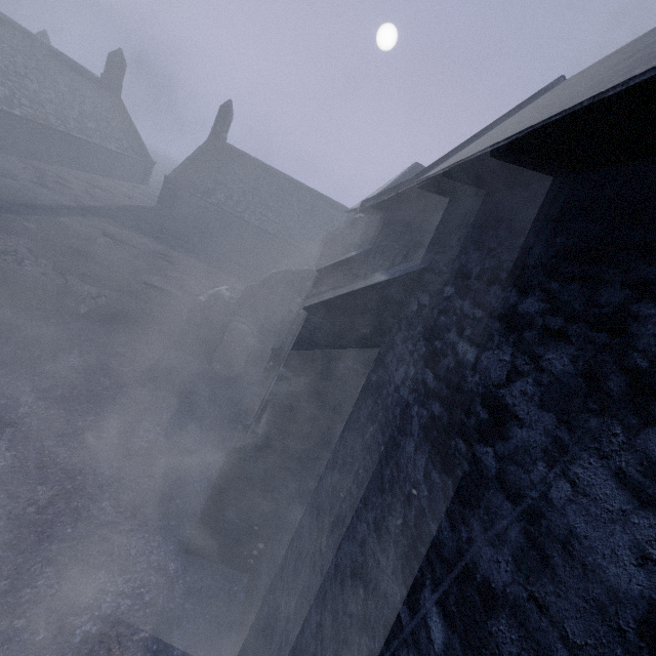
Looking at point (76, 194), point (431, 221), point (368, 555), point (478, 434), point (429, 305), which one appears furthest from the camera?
point (76, 194)

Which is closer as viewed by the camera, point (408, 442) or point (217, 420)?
point (408, 442)

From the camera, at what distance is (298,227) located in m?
35.6

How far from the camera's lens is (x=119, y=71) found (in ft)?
128

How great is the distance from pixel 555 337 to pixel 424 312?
1814mm

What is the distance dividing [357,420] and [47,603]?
15.4 ft

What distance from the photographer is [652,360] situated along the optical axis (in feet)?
4.33

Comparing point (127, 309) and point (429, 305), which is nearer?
point (429, 305)

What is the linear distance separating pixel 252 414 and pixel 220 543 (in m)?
4.32

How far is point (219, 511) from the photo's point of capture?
5320mm

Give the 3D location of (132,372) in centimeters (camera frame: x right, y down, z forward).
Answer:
(-541, 124, 909)

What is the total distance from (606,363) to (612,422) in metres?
0.28

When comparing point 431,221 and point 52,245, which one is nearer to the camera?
point 431,221

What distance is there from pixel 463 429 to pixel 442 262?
7.06ft

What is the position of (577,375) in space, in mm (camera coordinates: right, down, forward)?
(1212, 231, 1593)

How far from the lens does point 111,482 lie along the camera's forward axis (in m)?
6.08

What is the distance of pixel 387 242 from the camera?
22.8 feet

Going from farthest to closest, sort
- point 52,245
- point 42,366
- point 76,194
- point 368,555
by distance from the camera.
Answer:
point 76,194 > point 52,245 > point 42,366 > point 368,555

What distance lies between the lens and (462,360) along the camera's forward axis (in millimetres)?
2541

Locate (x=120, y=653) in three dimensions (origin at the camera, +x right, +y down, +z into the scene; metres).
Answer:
(-2.64, 4.14, 4.18)

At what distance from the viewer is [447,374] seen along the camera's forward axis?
2.65 meters

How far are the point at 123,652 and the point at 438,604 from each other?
15.8 ft

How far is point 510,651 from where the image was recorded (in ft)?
4.40
